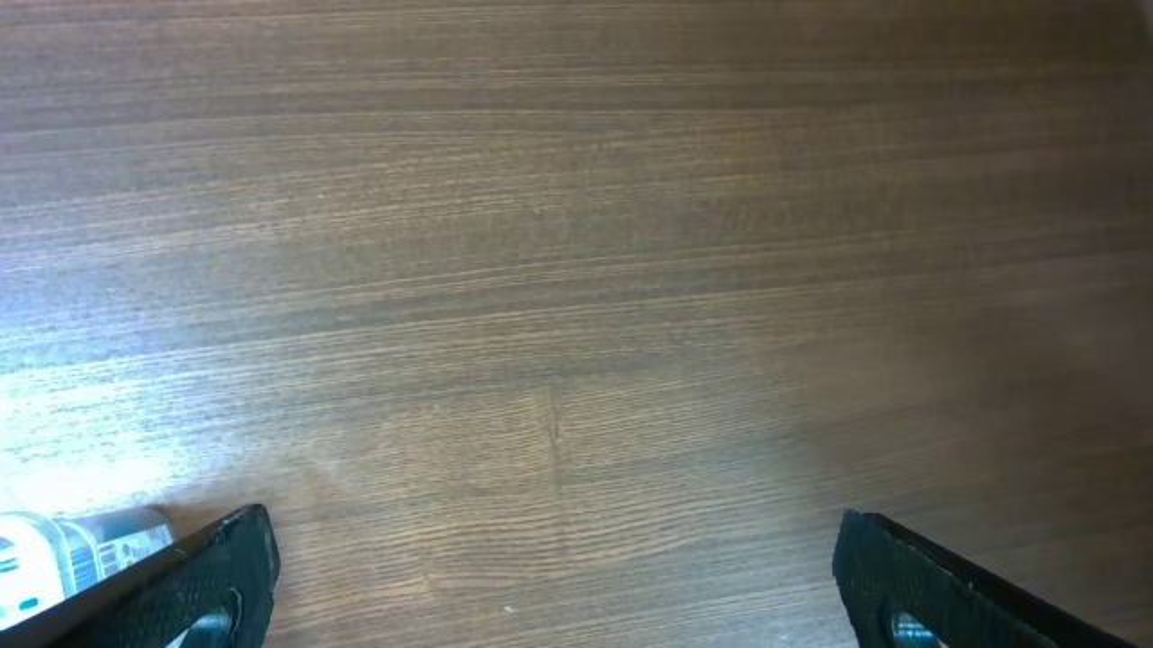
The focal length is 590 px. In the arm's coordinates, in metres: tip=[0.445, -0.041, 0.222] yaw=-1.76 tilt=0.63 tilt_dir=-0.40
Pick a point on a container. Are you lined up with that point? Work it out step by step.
Container: at (62, 551)
Where the gripper would land if lowered vertically: (509, 462)
Error right in the image ≈ -0.178 m
Error up in the image ≈ -0.032 m
Image right, in the arm's axes = (cos(yaw), sin(yaw)) = (cos(-1.76), sin(-1.76)) = (-0.188, -0.982)
Image up, in the arm's axes = (-sin(yaw), cos(yaw)) = (0.982, -0.188)
Move = error right × image right + error up × image up = -0.178 × (-0.188, -0.982) + (-0.032) × (0.982, -0.188) = (0.002, 0.181) m
New position = tip + move = (0.445, -0.041) + (0.002, 0.181) = (0.447, 0.140) m
Distance to move = √(0.002² + 0.181²) = 0.181 m
Lined up (within 0.02 m)? 0.181 ≥ 0.02, so no
